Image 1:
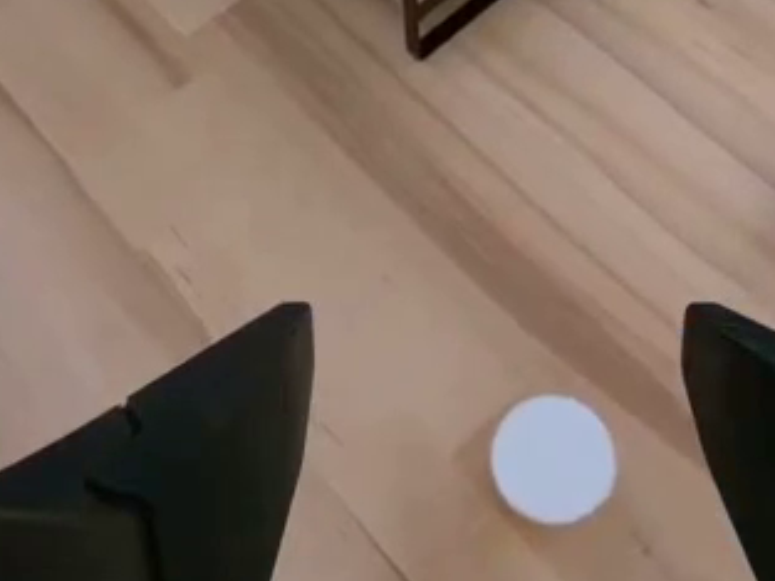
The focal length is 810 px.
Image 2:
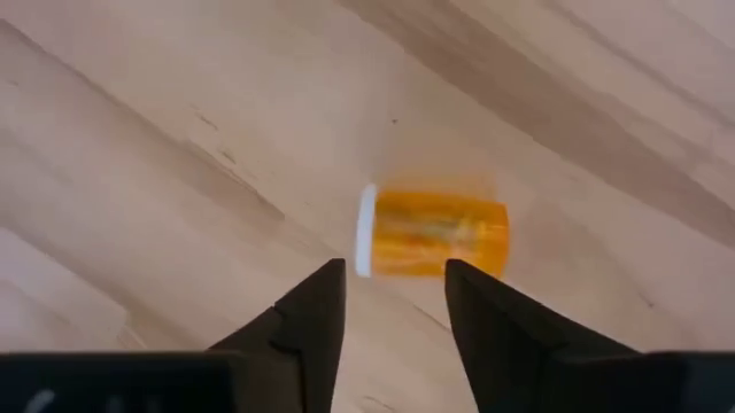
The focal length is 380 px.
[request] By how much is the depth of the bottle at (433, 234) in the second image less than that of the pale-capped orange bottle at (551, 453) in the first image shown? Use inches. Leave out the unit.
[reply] 5.1
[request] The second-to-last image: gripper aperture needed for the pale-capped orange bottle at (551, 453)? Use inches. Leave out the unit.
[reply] 1.8
